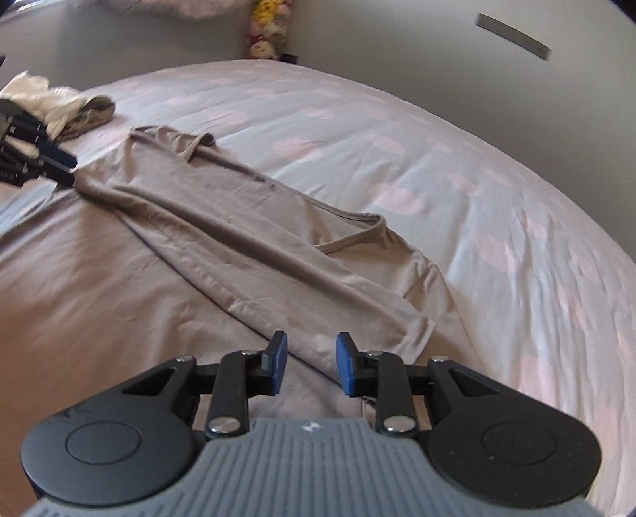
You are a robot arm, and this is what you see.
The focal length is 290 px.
1. From this vantage point, how far off is pixel (267, 16)?
[A] 1.410 m [B] 3.072 m
A
2. Quick one: pixel (506, 91) or pixel (377, 55), which is farther out from the camera?
[A] pixel (377, 55) [B] pixel (506, 91)
A
3. Estimate the camera's range to pixel (89, 189).
[A] 0.250 m [B] 0.170 m [C] 0.115 m
A
4. What's the range from the camera to pixel (275, 181)?
[A] 0.328 m [B] 0.678 m
A
